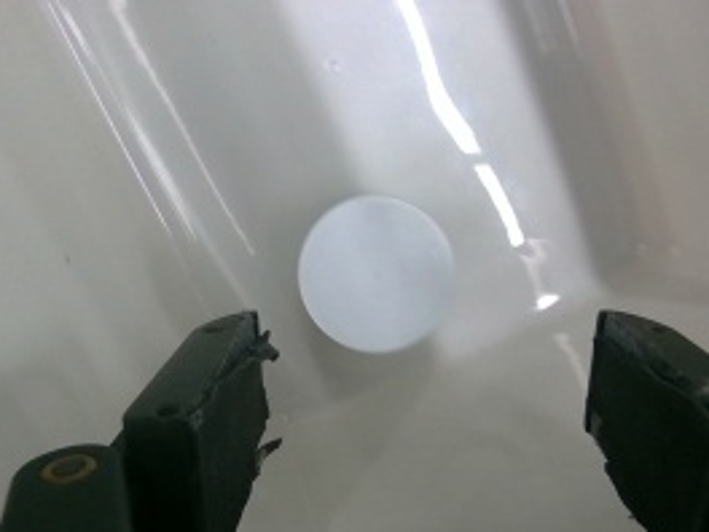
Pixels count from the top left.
range to the white disc	6 in.
